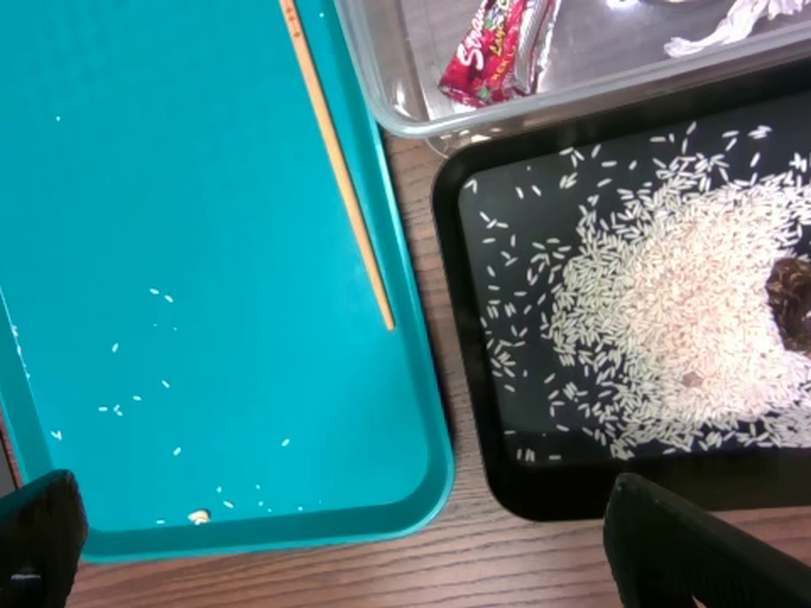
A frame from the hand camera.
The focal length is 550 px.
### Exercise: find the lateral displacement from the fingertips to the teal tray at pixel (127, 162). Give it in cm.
left: 13.5

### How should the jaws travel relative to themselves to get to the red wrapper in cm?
right: 6.7 / up: 5.8 / forward: 21.2

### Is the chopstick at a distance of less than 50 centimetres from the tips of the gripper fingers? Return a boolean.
True

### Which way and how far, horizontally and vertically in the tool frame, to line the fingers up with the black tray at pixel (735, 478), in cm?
right: 19.3 / down: 11.9

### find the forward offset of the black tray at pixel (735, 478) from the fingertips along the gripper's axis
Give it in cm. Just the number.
13.7

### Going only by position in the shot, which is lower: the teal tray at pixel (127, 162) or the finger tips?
The finger tips

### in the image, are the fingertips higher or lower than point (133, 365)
Lower

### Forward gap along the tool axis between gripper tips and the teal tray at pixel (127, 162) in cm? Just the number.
27.2

